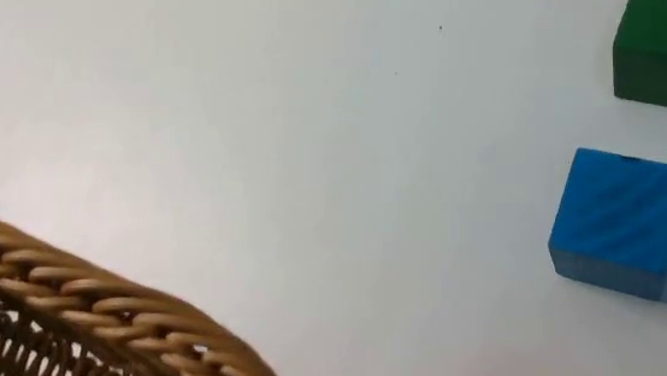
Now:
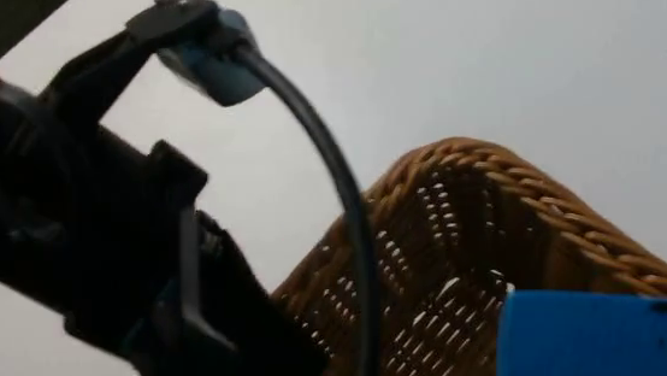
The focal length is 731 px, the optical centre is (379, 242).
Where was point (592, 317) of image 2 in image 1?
moved
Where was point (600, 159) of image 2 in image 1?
[275, 130]
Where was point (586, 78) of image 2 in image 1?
[242, 58]
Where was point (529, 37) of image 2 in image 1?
[180, 42]
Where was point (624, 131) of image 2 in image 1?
[289, 94]
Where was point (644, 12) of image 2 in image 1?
out of view
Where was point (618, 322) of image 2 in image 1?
moved
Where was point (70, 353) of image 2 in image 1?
out of view
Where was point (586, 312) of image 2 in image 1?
moved
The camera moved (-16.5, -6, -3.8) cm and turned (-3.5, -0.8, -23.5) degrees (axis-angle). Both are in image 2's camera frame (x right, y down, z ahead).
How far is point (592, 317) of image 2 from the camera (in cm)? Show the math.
Match in image 1: it moved, so can't triangulate
Estimated depth ~ 11.4 cm
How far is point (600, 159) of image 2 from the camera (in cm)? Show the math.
Match in image 1: (275, 130)
Lens distortion: small
With the camera's turn undone = (275, 130) rotated by (3.5, 0.8, 23.5) degrees = (347, 55)
Shift in x = 347 - 600 = -253 px
Pixels from centre = 347 - 379 = -32 px
Depth = (focal length * move right - pixels from centre * move ahead) / shift = (731 * (-16.5) - (-32) * (-3.8)) / (-253) = (-12061.5 - 121.6) / (-253) = -12183.1 / (-253) = 48.2 cm
